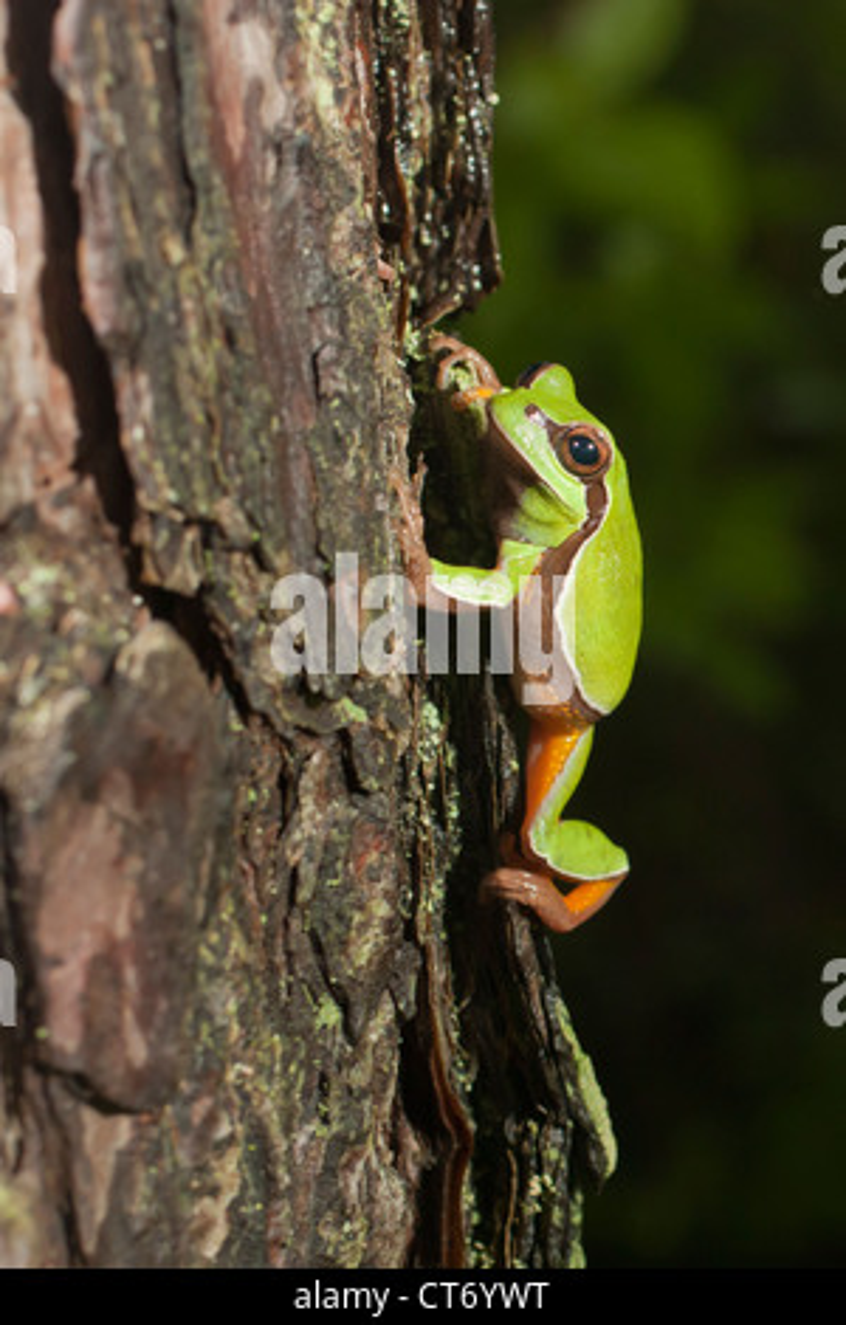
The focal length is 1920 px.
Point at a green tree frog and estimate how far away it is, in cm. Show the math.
Position in the image: (548, 613)
Opposite edges: (537, 365), (571, 928)
Apparent size = sqrt((571 - 537)^2 + (928 - 365)^2) = 564 px
Actual size: about 5.8 cm
Distance from the camera = focal length * actual size / apparent size = 1920 * 5.8 / 564 = 19.7 cm
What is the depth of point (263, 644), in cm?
16.0
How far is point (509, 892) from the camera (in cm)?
18.7
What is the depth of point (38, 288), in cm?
14.7
